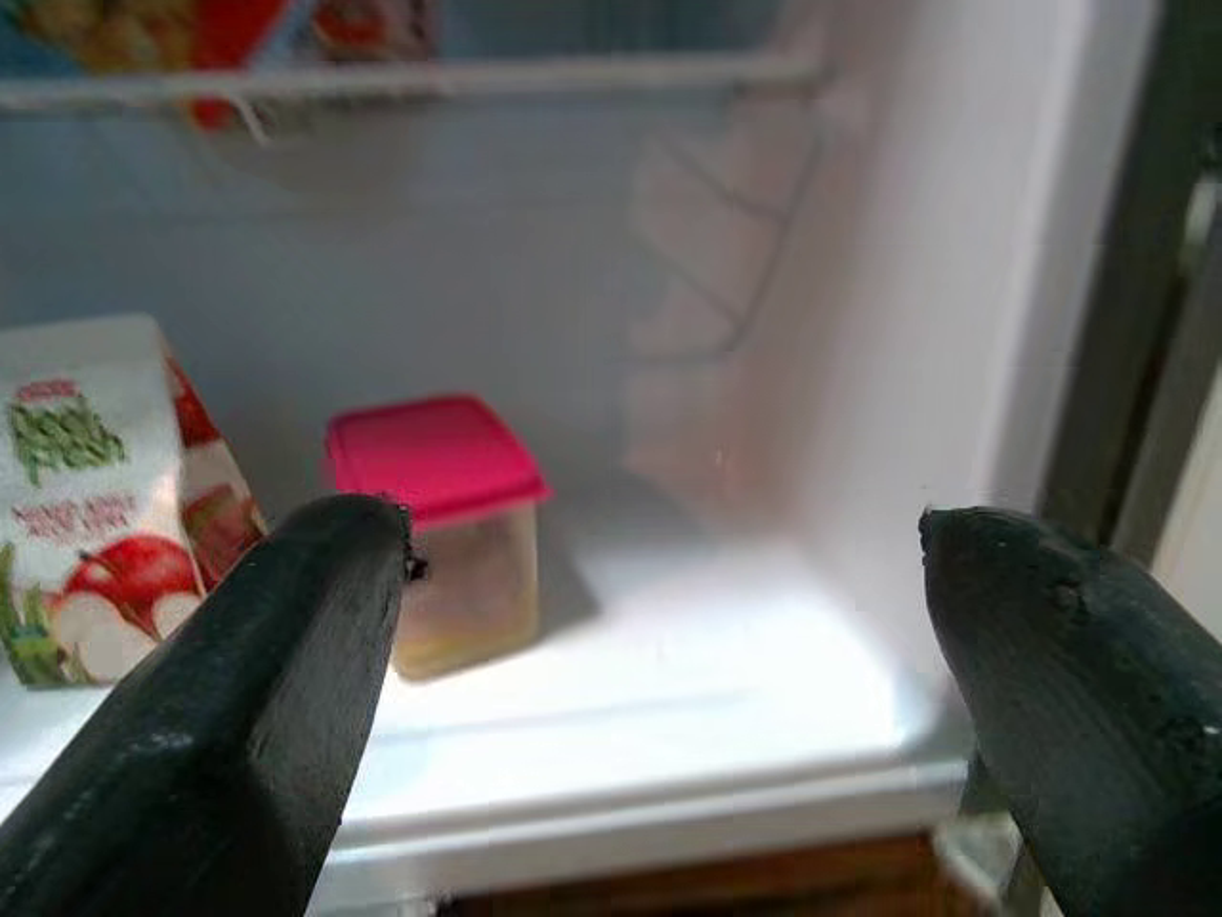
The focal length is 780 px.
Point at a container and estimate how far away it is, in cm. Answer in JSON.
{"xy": [434, 526], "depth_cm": 24.0}
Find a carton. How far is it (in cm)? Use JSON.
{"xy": [88, 497], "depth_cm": 24.5}
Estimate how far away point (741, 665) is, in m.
0.27
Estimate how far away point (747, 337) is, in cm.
36.2
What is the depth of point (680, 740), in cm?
24.0
